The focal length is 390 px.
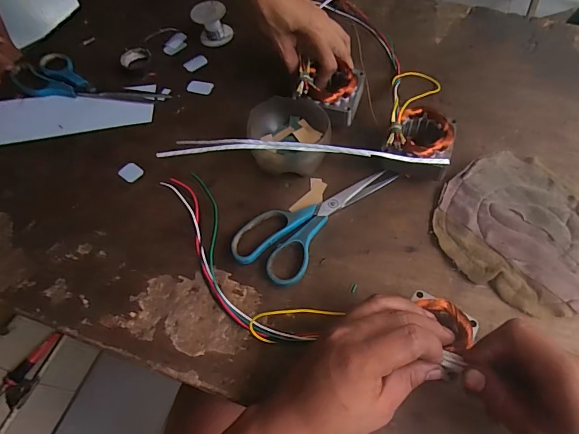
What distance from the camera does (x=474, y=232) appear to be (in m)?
0.39

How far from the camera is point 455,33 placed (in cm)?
57.2

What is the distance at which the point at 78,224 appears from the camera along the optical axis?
0.45 m

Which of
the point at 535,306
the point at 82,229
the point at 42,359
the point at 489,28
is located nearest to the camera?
the point at 535,306

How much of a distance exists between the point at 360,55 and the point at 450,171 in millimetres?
221

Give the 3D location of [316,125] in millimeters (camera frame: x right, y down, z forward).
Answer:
(33, -111, 465)

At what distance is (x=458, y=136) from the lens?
465mm

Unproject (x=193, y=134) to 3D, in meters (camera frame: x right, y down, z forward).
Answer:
(-0.120, -0.104, 0.501)

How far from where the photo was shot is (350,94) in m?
0.46

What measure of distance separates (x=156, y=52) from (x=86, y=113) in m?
0.14

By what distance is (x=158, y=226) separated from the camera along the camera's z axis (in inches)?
17.00

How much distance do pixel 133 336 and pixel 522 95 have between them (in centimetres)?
54.4

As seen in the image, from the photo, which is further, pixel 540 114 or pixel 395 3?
pixel 395 3

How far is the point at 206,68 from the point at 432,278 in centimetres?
42.4

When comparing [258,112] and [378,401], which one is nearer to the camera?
[378,401]

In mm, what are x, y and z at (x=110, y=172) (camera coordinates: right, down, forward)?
(-212, -53, 476)

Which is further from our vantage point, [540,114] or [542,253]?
[540,114]

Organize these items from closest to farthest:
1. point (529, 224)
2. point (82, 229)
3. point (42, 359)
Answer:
1. point (529, 224)
2. point (82, 229)
3. point (42, 359)

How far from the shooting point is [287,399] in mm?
289

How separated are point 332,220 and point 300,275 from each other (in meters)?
0.07

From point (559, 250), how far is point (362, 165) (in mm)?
222

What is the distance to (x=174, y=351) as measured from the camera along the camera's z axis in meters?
0.36

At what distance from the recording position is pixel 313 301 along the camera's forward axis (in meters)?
0.37
